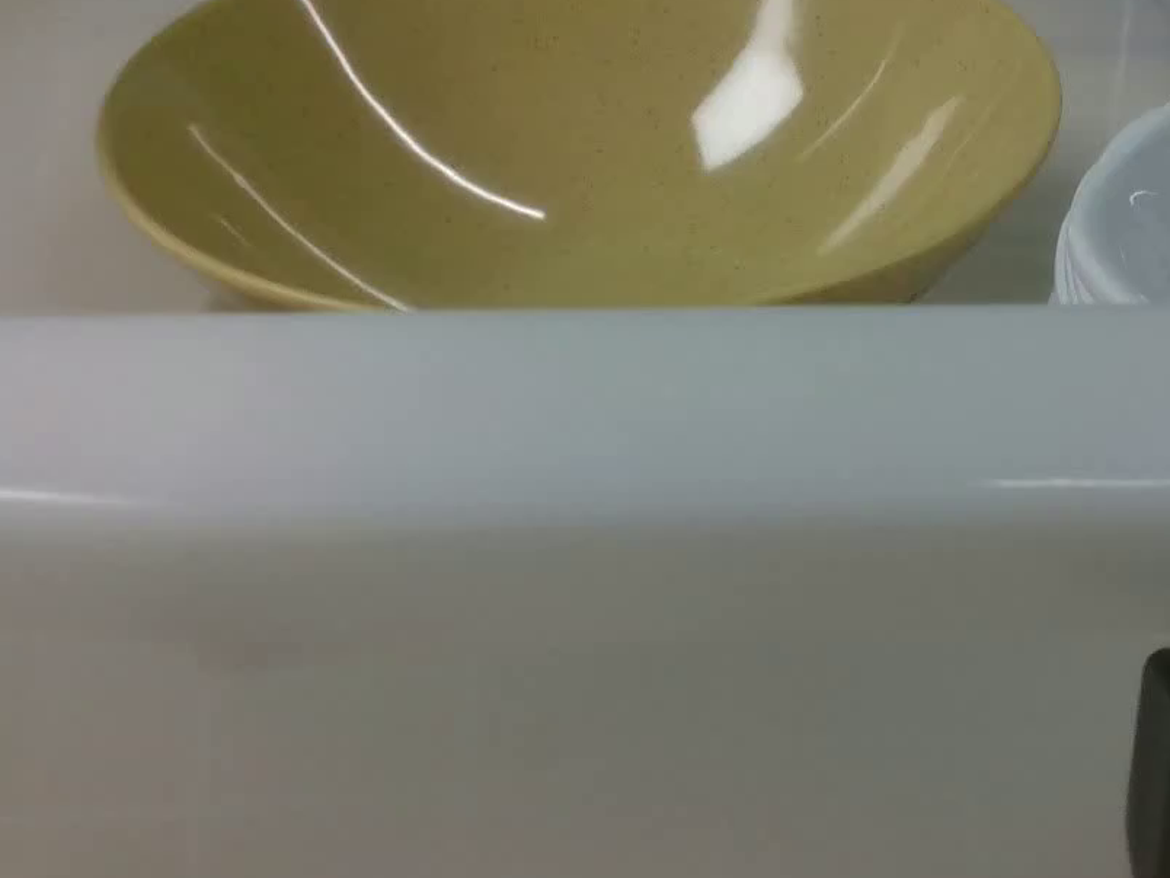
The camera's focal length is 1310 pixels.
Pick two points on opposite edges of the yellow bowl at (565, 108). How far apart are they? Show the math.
Physical size ≈ 21.5 cm
Edge pixels: (102, 114), (1058, 105)
Size in pixels = √((1058 − 102)² + (114 − 105)²) = 956 px
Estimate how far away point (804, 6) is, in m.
0.394
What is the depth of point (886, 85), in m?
0.372
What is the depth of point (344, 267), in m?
0.343
